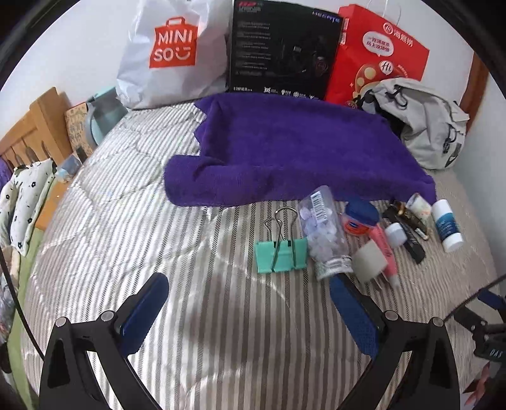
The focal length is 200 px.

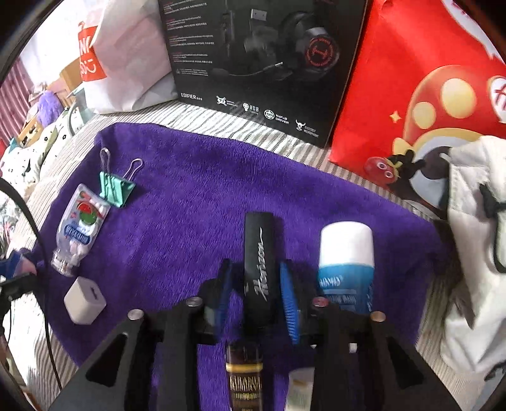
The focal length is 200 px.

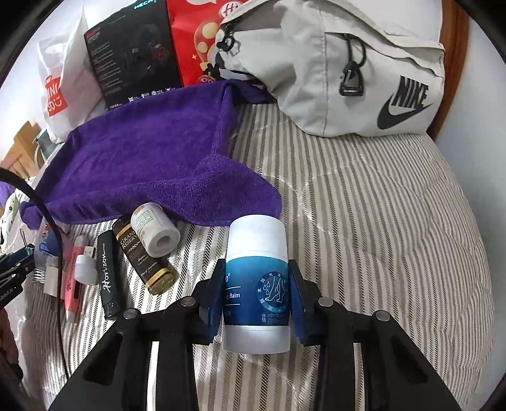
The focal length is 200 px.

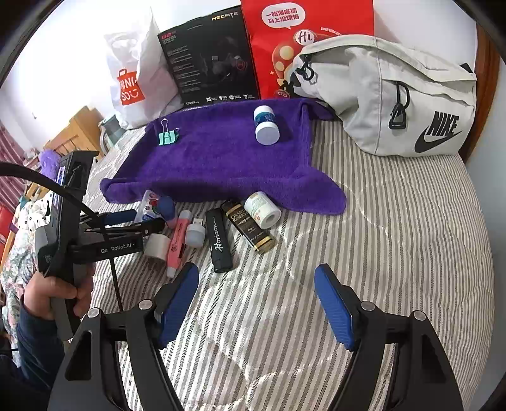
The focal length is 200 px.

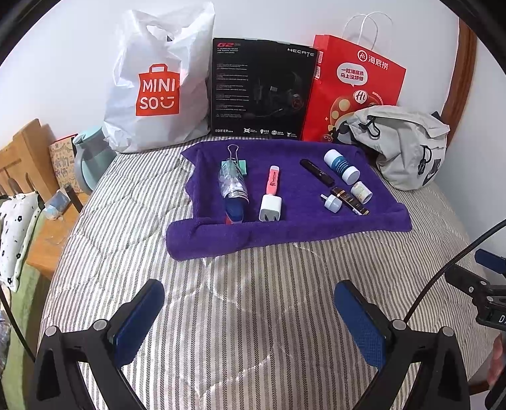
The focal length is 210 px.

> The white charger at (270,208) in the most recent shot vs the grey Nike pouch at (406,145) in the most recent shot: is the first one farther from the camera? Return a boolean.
false
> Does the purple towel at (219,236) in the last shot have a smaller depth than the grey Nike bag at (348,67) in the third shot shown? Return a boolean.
false
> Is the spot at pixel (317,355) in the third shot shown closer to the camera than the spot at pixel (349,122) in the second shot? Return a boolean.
true
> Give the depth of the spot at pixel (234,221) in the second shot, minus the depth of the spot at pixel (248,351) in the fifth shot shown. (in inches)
-0.9 inches
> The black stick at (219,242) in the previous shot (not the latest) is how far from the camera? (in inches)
roughly 8.3 inches
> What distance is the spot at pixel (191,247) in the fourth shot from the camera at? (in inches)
roughly 8.8 inches
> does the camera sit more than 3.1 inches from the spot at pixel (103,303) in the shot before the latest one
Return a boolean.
true
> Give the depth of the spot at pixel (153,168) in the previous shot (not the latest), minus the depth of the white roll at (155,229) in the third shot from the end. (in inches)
7.9 inches
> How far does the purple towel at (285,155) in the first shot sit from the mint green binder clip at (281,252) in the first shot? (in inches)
roughly 5.5 inches
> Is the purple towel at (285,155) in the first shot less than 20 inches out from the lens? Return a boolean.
true
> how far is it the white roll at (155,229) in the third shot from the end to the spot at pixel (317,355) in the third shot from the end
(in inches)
roughly 5.3 inches
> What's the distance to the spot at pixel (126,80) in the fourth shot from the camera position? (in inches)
roughly 11.9 inches
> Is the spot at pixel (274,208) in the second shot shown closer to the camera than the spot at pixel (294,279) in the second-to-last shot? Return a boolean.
true
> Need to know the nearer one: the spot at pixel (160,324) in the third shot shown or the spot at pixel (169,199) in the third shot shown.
the spot at pixel (160,324) in the third shot shown
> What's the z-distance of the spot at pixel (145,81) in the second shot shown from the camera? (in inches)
roughly 7.3 inches
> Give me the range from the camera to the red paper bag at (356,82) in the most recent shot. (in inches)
roughly 13.5 inches
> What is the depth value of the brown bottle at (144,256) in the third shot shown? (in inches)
roughly 5.0 inches
